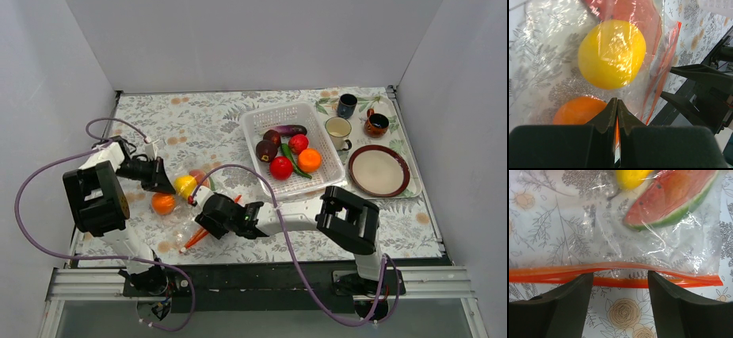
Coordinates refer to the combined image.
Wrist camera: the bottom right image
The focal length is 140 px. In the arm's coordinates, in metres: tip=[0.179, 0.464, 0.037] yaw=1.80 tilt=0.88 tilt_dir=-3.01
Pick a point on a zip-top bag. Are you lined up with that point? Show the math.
Zip-top bag: pixel (614, 247)
Going straight down, the gripper lands at: (618, 271)
Offset right in the picture ≈ -0.005 m
Offset up in the picture ≈ 0.029 m
Picture right, in the arm's axes = (cos(yaw), sin(yaw)) = (cos(1.80), sin(1.80)) = (-0.227, 0.974)
Picture up, in the arm's axes = (-sin(yaw), cos(yaw)) = (-0.974, -0.227)
Move = offset right * picture right + offset up * picture up = -0.005 * (-0.227, 0.974) + 0.029 * (-0.974, -0.227) = (-0.027, -0.011) m
Target = tip + move = (0.179, 0.464) + (-0.027, -0.011) = (0.152, 0.453) m
Distance to move = sqrt((-0.027)^2 + (-0.011)^2) = 0.029 m
Lined up (within 0.02 m)? 0.029 >= 0.02, so no
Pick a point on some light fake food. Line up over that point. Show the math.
Light fake food: pixel (673, 198)
Going straight down, the gripper lands at: (618, 271)
Offset right in the picture ≈ 0.068 m
Offset up in the picture ≈ 0.090 m
Picture right, in the arm's axes = (cos(yaw), sin(yaw)) = (cos(1.80), sin(1.80)) = (-0.227, 0.974)
Picture up, in the arm's axes = (-sin(yaw), cos(yaw)) = (-0.974, -0.227)
Move = offset right * picture right + offset up * picture up = 0.068 * (-0.227, 0.974) + 0.090 * (-0.974, -0.227) = (-0.103, 0.046) m
Target = tip + move = (0.179, 0.464) + (-0.103, 0.046) = (0.076, 0.510) m
Distance to move = sqrt((-0.103)^2 + 0.046^2) = 0.113 m
Lined up already (within 0.02 m)? 0.113 >= 0.02, so no
